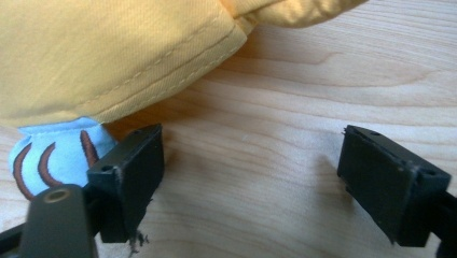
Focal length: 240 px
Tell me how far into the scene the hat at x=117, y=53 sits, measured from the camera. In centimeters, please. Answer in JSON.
{"value_cm": 7.4}
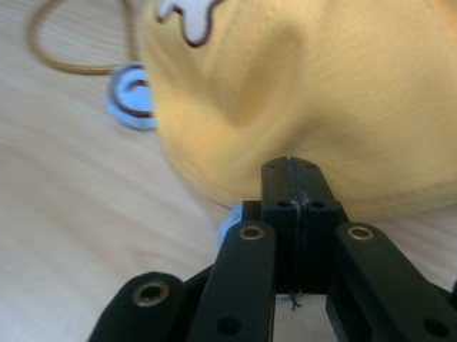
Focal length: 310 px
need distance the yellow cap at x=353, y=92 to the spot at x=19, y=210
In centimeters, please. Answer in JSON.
{"value_cm": 16.4}
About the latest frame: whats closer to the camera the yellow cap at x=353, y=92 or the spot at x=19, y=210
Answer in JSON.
{"value": "yellow cap at x=353, y=92"}
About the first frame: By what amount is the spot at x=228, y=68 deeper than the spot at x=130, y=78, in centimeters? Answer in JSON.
{"value_cm": 5.4}
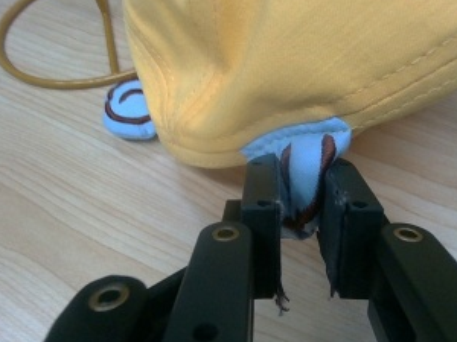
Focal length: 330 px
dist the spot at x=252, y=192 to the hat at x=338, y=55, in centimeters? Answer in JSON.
{"value_cm": 5.0}
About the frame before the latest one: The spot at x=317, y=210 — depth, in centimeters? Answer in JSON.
{"value_cm": 7.5}
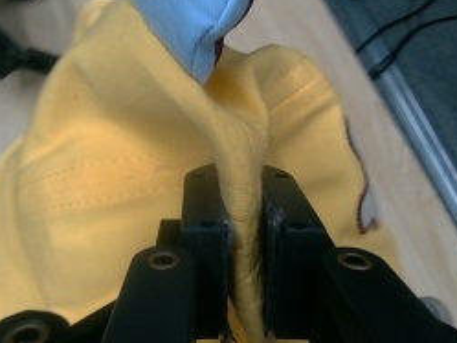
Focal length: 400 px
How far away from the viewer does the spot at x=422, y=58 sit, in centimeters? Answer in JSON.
{"value_cm": 136.2}
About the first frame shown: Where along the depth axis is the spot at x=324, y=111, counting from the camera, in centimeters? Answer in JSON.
{"value_cm": 11.9}
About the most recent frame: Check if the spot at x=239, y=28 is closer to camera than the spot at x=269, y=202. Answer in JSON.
{"value": false}
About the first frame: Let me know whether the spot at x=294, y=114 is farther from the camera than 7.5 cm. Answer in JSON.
{"value": true}
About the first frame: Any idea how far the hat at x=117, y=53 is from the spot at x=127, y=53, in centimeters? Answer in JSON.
{"value_cm": 0.3}
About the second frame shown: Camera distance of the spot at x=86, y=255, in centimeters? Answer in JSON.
{"value_cm": 14.4}
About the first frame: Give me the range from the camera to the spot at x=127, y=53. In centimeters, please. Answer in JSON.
{"value_cm": 7.4}
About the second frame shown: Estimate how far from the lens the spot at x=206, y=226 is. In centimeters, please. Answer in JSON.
{"value_cm": 14.6}
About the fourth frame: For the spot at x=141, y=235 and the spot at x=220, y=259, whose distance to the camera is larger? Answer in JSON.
{"value": "spot at x=141, y=235"}
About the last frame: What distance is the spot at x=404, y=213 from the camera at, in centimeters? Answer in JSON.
{"value_cm": 44.1}
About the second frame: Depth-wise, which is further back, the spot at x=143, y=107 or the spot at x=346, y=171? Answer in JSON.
{"value": "spot at x=143, y=107"}
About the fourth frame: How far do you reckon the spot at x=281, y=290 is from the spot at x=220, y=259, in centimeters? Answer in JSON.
{"value_cm": 1.4}
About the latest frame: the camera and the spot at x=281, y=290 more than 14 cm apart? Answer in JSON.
{"value": false}
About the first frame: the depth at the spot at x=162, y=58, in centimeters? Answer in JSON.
{"value_cm": 7.6}
